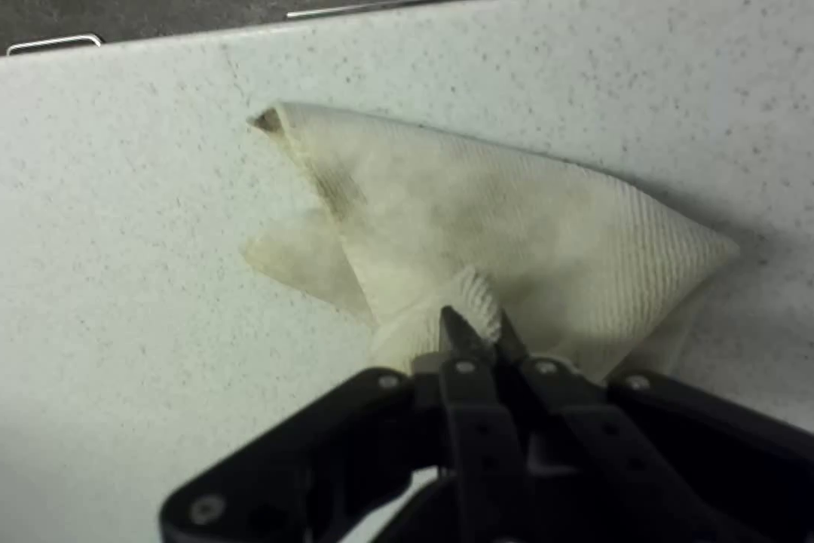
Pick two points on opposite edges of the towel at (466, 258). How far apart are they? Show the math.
True size ≈ 17.9 cm
Edge pixels: (285, 220), (697, 308)
Size in pixels = √((697 − 285)² + (308 − 220)²) = 421 px
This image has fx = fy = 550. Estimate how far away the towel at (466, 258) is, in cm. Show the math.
Depth = focal length × true size / size in pixels = 550 × 17.9 / 421 = 23.4 cm
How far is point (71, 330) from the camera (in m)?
0.38
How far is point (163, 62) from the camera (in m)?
0.26
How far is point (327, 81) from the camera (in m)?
0.23
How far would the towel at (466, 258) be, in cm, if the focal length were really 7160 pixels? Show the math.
Depth = focal length × true size / size in pixels = 7160 × 17.9 / 421 = 304.4 cm
